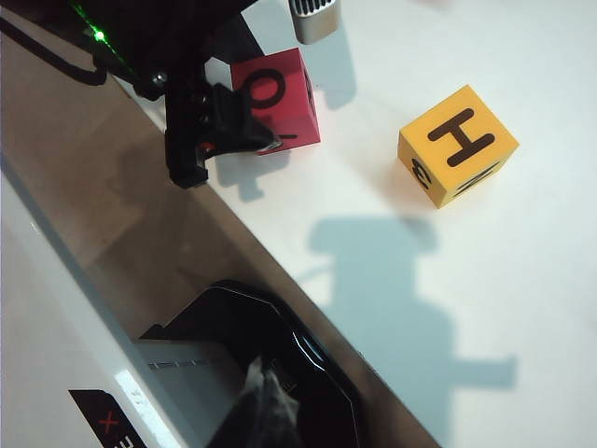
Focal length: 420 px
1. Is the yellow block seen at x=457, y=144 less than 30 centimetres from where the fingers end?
yes
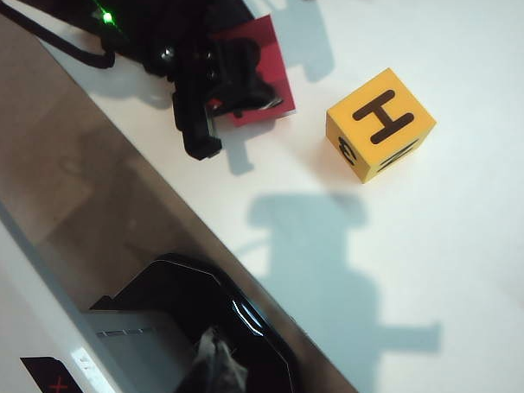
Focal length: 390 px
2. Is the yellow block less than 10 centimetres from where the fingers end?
no
